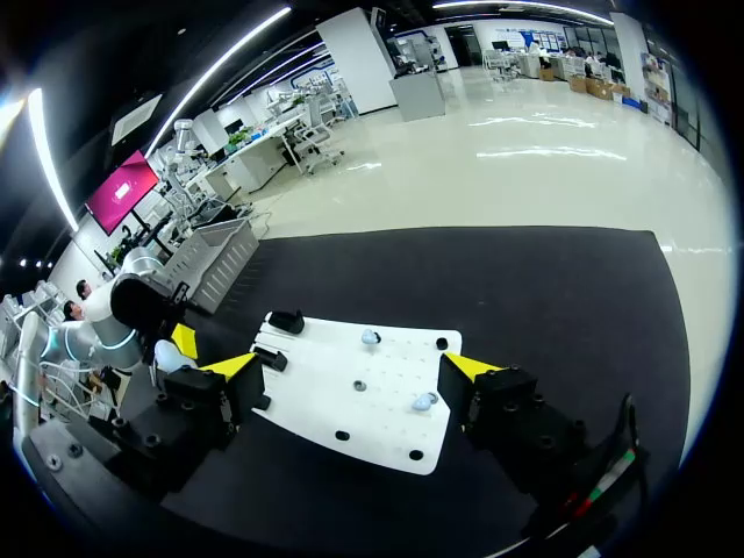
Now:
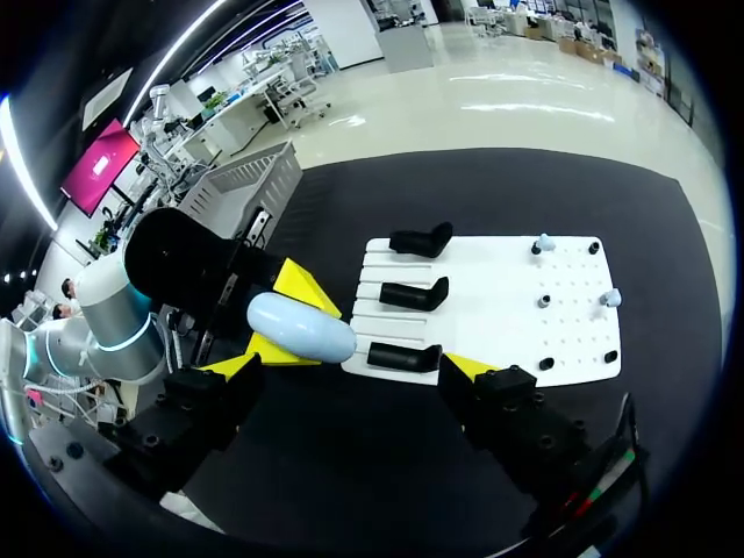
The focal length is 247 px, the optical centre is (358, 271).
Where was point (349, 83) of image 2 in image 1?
[366, 129]
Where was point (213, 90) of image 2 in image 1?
[241, 123]
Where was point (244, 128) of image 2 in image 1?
[264, 167]
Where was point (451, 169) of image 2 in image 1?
[350, 253]
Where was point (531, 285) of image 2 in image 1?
[356, 369]
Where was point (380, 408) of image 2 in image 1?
[241, 426]
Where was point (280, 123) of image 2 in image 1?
[296, 167]
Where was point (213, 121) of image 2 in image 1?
[234, 158]
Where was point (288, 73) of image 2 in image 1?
[307, 117]
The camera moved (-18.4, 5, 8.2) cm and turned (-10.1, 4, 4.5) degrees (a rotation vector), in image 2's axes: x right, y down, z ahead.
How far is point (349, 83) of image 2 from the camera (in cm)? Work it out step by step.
In image 1: (366, 129)
Lens distortion: too large to triangulate
Depth ≈ 315.9 cm
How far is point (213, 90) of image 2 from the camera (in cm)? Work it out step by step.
In image 1: (241, 123)
Lens distortion: too large to triangulate
Depth ≈ 426.6 cm
